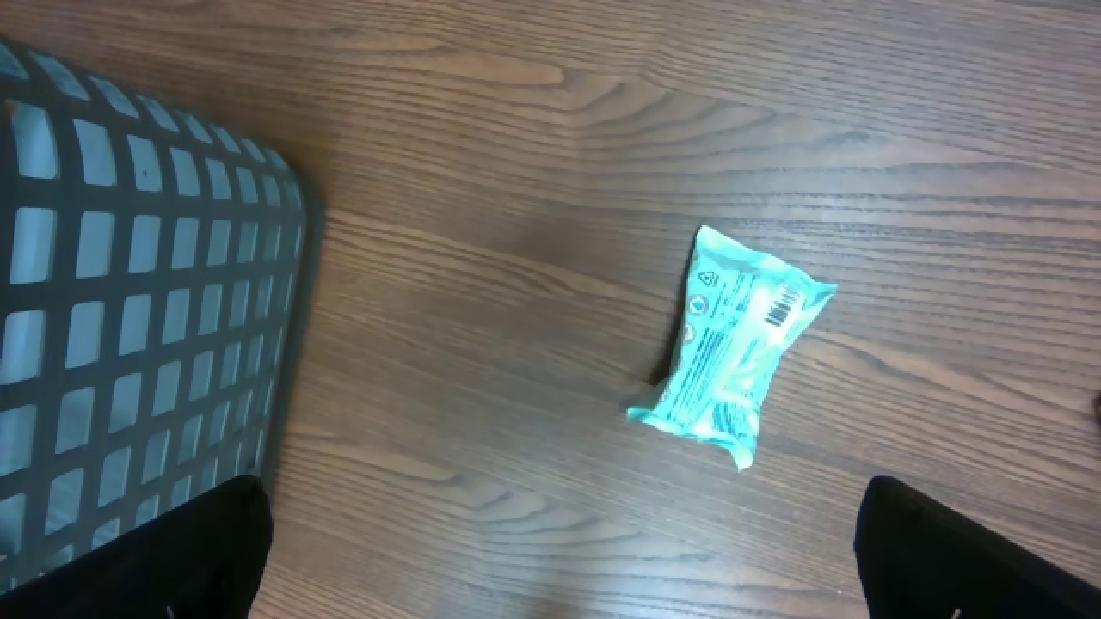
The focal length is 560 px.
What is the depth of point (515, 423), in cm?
38.9
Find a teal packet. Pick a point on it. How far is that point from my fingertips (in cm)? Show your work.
Where the fingertips would meet: at (547, 509), depth ~ 9.5 cm
Teal packet: at (754, 301), depth ~ 32.6 cm
Forward = object depth - fingertip depth = 32.6 - 9.5 = 23.1 cm
Right of the fingertips ~ 11.8 cm
Down from the fingertips ~ -4.0 cm
Total distance = sqrt(forward**2 + right**2 + down**2) = sqrt(23.1**2 + 11.8**2 + (-4.0)**2) = 26.2 cm
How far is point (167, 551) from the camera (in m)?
0.073
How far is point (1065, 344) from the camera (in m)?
0.319
